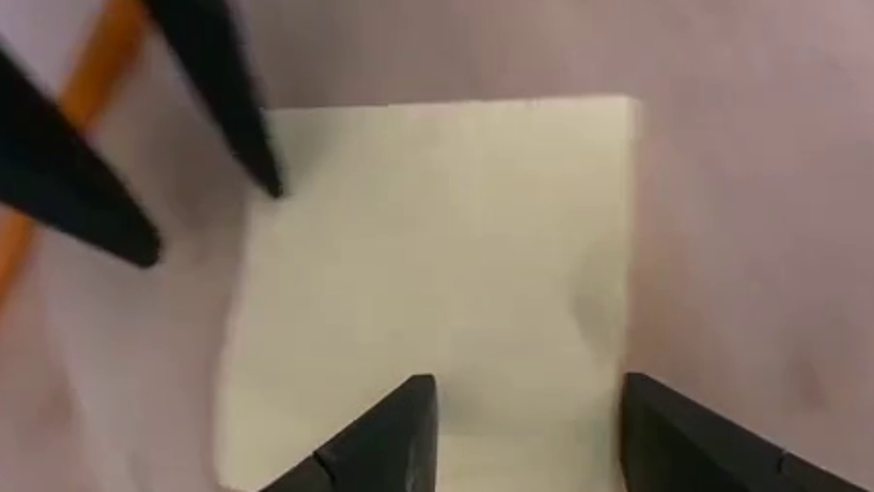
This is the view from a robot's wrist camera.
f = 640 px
To aim directly at the orange pencil at (112, 47), the end effector must shift, in its own camera frame, up.
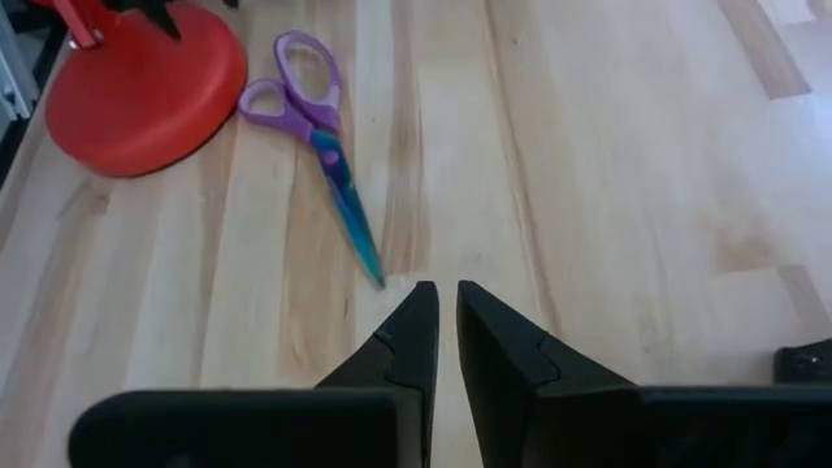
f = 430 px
To aim directly at the purple-handled scissors at (307, 118), the end effector must shift, in its own camera frame, up.
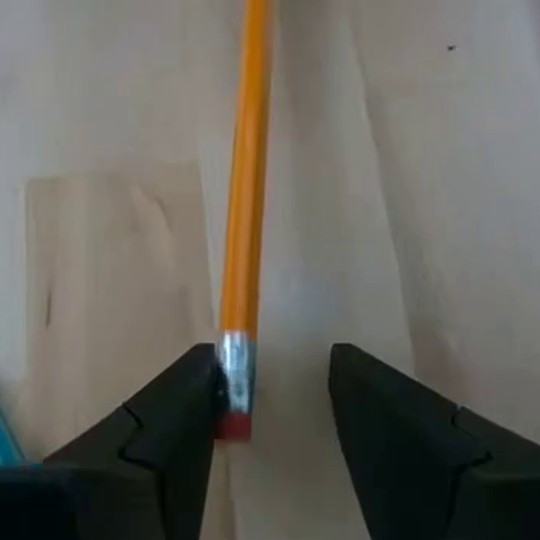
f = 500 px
To aim directly at the orange pencil at (245, 225), the end effector must shift, in its own camera frame, up.
